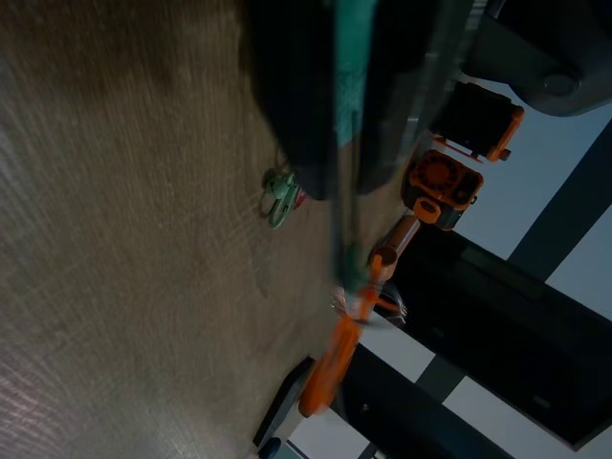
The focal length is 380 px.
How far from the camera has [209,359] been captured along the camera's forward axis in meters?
0.303

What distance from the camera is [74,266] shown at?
14.1cm

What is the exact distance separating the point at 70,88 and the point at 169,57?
0.107 feet

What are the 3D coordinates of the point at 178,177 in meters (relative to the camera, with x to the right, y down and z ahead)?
(-0.052, -0.024, 0.156)

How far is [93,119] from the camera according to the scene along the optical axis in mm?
113

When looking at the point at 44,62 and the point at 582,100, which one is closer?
the point at 44,62

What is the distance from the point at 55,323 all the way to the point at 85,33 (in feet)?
0.361

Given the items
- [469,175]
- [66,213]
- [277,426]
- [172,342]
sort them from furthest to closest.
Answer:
[277,426] → [469,175] → [172,342] → [66,213]

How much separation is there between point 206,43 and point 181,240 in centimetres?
9.1

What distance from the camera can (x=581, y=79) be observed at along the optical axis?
12.17 inches

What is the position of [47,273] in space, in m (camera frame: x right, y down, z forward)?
(-0.091, 0.013, 0.133)

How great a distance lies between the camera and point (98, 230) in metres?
0.140

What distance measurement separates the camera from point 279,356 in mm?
477

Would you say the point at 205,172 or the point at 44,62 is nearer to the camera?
the point at 44,62

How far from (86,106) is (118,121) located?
1.1 cm

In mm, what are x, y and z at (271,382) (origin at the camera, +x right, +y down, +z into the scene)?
(-46, 201, 520)

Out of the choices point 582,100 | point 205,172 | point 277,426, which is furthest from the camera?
point 277,426

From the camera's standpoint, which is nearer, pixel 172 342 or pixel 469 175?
pixel 172 342

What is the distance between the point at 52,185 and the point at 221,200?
0.085 meters

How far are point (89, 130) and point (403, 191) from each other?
459 millimetres

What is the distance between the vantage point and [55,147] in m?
0.108

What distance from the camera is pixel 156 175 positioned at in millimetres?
145

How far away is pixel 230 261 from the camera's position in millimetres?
241
